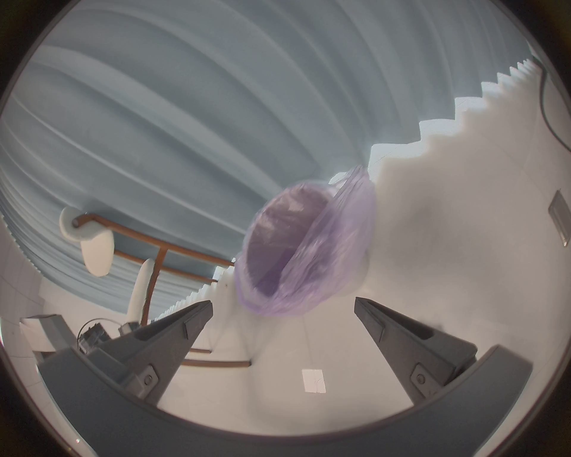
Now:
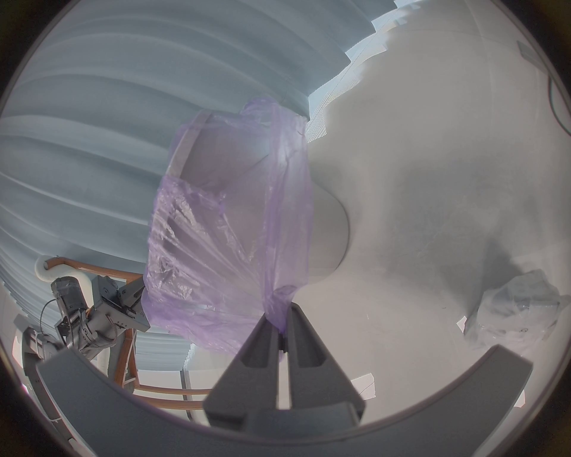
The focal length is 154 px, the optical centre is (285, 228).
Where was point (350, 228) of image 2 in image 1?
[367, 272]
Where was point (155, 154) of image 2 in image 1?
[234, 155]
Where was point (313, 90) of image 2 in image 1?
[378, 142]
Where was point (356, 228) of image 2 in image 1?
[371, 273]
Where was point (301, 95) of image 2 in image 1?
[367, 144]
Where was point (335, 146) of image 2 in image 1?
[377, 206]
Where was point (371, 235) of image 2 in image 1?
[378, 281]
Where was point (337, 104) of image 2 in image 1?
[391, 166]
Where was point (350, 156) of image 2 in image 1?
[385, 222]
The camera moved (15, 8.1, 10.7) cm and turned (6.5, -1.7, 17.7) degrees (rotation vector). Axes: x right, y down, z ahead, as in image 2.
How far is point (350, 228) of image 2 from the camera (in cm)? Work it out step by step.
In image 1: (367, 272)
Lens distortion: too large to triangulate
Depth by eye ≈ 24.2 cm
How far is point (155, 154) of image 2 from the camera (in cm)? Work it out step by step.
In image 1: (234, 155)
Lens distortion: too large to triangulate
Depth by eye ≈ 28.6 cm
